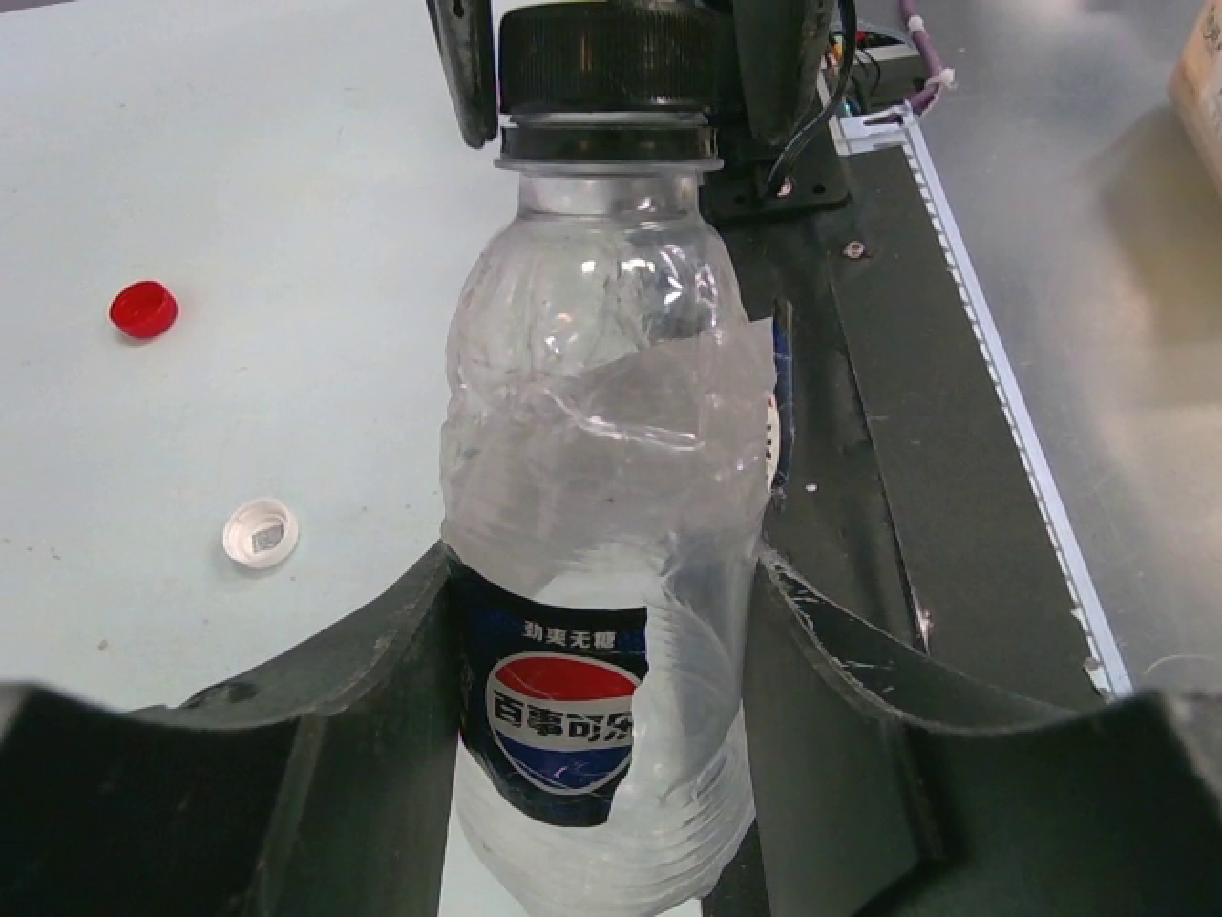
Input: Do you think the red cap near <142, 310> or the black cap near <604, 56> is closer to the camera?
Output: black cap
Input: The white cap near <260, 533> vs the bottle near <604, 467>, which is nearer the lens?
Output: bottle
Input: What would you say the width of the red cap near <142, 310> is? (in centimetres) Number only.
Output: 3.2
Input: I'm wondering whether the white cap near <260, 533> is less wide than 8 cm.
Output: yes
